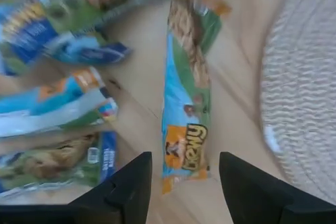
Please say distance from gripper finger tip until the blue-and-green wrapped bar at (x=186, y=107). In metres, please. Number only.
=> 0.03
